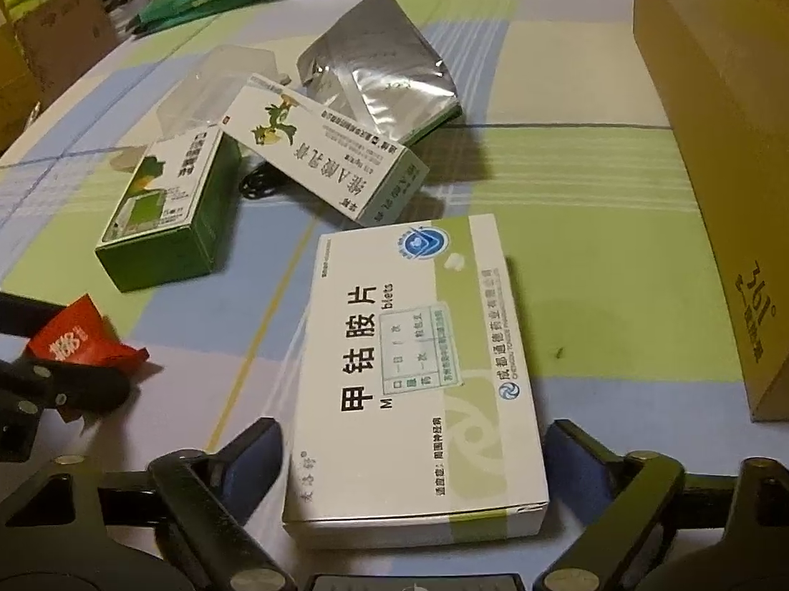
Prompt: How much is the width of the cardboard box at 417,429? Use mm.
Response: 62

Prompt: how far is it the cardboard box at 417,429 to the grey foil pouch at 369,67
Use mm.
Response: 215

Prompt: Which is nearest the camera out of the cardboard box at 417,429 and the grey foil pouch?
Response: cardboard box

